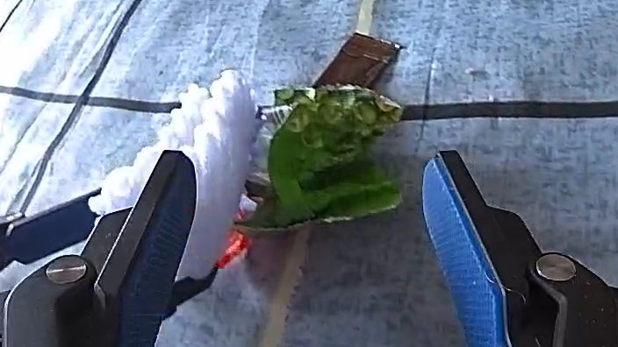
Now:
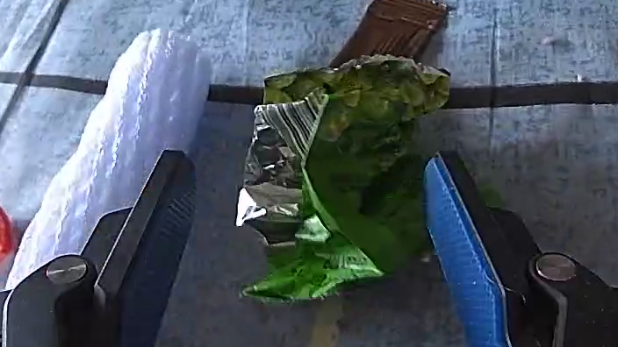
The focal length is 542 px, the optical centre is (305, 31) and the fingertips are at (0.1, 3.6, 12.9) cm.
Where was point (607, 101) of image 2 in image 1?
[511, 115]
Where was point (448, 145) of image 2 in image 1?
[388, 148]
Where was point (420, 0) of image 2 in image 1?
[380, 42]
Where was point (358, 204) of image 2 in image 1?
[315, 179]
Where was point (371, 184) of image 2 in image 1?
[326, 171]
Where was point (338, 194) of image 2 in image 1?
[301, 171]
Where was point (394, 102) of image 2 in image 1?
[346, 115]
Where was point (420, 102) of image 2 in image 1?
[371, 121]
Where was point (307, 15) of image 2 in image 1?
[298, 53]
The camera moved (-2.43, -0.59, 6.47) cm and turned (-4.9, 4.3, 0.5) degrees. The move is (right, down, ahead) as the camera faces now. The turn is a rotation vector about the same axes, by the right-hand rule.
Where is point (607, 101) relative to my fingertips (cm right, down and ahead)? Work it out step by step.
Same point in image 1: (511, 115)
Lens distortion: too large to triangulate
Estimated depth ≈ 14.0 cm
Right of the camera ≈ 8.9 cm
Down from the camera ≈ 2.1 cm
Offset = (right, down, depth) - fingertips = (8.9, 2.1, 14.0) - (0.1, 3.6, 12.9) = (8.8, -1.5, 1.1) cm
Between the fingers? no
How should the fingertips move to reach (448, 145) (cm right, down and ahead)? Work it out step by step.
Same point in image 1: (388, 148)
Lens distortion: small
With the camera's turn undone = (388, 148) rotated by (4.9, -4.3, -0.5) degrees = (347, 99)
Shift in x = 347 - 448 = -101 px
Pixels from centre = 347 - 305 = 42 px
Depth = (focal length × move right - pixels from centre × move ahead) / shift = (542 × (-2.43) - 42 × 6.47) / (-101) = (-1317.06 - 271.74) / (-101) = -1588.8 / (-101) = 15.7 cm
Right of the camera ≈ 4.3 cm
Down from the camera ≈ 3.5 cm
Offset = (right, down, depth) - fingertips = (4.3, 3.5, 15.7) - (0.1, 3.6, 12.9) = (4.2, -0.1, 2.8) cm
Between the fingers? no
